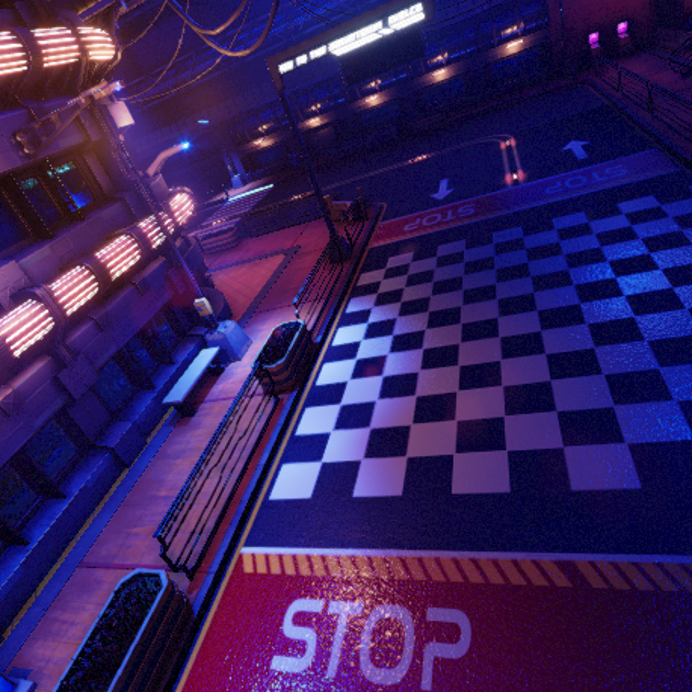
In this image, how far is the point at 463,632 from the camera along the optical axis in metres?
6.49

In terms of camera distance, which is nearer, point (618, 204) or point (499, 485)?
point (499, 485)

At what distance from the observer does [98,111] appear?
41.2 ft

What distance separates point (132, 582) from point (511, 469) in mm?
6632

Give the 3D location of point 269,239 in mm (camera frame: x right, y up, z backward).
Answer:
(-4058, 5533, -25054)

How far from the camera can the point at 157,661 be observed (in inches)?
275

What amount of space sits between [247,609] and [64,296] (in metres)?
7.31

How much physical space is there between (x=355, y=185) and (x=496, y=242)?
15220mm

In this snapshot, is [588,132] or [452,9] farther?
[452,9]

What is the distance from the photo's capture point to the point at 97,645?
266 inches

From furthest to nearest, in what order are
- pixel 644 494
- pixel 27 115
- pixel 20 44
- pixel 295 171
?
pixel 295 171, pixel 27 115, pixel 20 44, pixel 644 494

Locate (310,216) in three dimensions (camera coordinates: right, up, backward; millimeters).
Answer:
(-2056, 7135, -26773)

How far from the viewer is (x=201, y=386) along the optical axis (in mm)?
14131

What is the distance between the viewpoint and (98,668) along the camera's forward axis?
6.44m

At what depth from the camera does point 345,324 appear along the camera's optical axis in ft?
48.7

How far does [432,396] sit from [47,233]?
10000 millimetres

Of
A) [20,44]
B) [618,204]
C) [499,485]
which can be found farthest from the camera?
[618,204]

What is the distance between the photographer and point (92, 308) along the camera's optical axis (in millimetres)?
11779

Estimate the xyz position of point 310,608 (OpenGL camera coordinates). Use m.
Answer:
(-0.57, -4.06, -7.43)

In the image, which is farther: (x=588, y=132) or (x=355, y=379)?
(x=588, y=132)

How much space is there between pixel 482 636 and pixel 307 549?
3163 mm

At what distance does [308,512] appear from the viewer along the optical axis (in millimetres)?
9036

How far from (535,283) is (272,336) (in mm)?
7253
